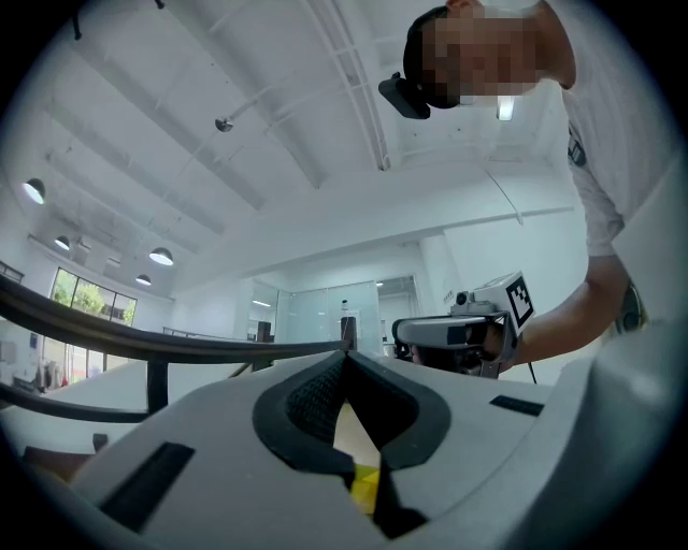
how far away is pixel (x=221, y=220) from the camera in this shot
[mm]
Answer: 3612mm
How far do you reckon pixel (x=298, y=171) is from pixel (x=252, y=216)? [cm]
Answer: 174cm
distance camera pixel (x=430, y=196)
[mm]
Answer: 2103mm
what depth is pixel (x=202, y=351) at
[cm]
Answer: 38cm
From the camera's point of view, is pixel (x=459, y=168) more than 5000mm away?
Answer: No
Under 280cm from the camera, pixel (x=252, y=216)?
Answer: No
